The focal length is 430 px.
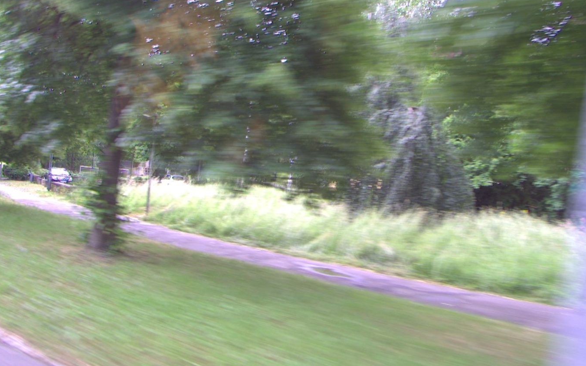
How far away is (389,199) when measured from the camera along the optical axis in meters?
16.9

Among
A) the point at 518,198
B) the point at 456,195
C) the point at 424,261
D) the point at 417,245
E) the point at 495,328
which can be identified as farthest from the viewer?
the point at 518,198

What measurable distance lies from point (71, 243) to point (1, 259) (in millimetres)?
2051

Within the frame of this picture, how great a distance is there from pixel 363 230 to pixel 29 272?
955 centimetres

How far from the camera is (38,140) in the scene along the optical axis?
723 centimetres

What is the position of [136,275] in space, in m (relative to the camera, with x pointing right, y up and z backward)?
(-2.30, -1.31, -6.16)

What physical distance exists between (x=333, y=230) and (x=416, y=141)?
5423mm

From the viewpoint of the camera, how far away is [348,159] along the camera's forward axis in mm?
6219

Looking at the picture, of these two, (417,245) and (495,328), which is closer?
(495,328)

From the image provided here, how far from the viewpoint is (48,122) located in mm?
7415

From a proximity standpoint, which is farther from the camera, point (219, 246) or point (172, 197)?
point (172, 197)

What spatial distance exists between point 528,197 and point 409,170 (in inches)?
532

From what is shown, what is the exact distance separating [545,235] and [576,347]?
36.1 ft

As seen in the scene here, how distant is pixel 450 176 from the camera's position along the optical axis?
17.5 metres

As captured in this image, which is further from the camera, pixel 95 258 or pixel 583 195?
pixel 583 195

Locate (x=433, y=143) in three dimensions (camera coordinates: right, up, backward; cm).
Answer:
(555, 148, -1723)

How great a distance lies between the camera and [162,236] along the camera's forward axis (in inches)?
511

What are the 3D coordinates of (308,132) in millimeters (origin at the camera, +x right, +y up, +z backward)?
(199, 624, -5595)

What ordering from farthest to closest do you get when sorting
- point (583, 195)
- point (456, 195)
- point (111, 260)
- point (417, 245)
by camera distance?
point (583, 195) → point (456, 195) → point (417, 245) → point (111, 260)

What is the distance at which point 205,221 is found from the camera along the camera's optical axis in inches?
598

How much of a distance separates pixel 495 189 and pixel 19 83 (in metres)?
25.0

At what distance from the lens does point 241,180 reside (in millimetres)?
5463

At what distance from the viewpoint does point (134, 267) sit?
258 inches
